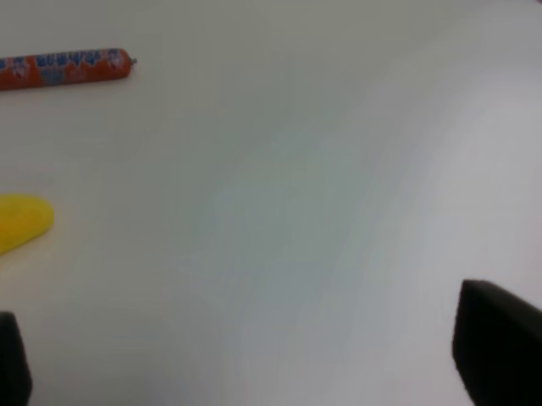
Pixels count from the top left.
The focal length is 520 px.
The surface at x=124, y=181 — depth?

42.6 centimeters

The surface at x=467, y=110 — depth?

47.7 centimeters

The surface at x=260, y=139 — depth?

45.2 centimeters

